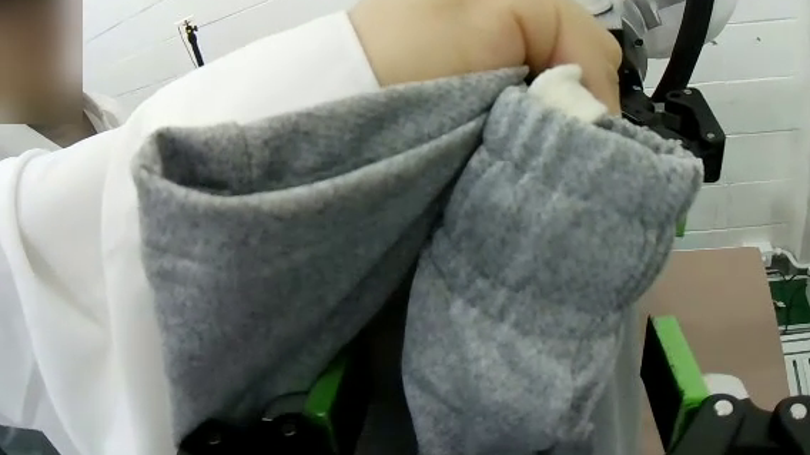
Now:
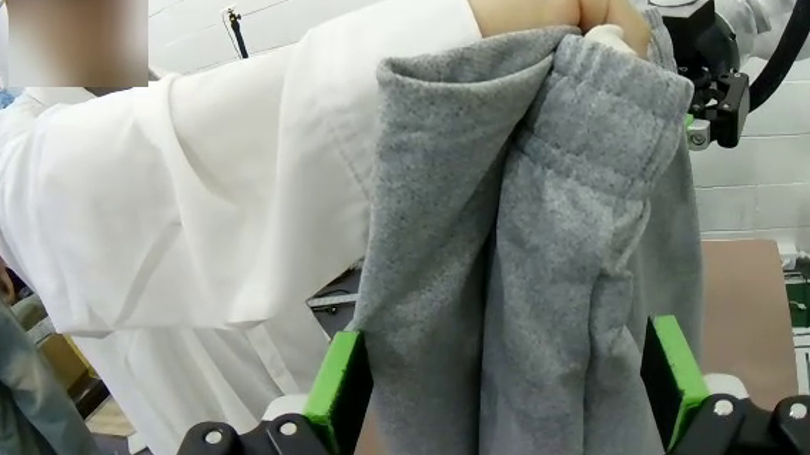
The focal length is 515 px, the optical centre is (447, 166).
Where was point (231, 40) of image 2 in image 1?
[188, 53]
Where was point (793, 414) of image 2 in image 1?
on the gripper
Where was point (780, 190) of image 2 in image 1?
[753, 188]
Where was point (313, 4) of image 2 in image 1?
[271, 13]
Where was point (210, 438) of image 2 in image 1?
on the gripper
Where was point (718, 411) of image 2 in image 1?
on the gripper
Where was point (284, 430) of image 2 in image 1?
on the gripper
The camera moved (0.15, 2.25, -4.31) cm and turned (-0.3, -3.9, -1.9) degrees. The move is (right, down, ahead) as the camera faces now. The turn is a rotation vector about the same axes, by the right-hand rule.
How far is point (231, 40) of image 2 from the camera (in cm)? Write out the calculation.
Match in image 1: (188, 53)
Lens distortion: too large to triangulate
Depth by eye ≈ 237.9 cm
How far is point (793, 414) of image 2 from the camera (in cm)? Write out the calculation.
Match in image 1: it moves with the camera, so can't triangulate
Depth by eye ≈ 8.0 cm
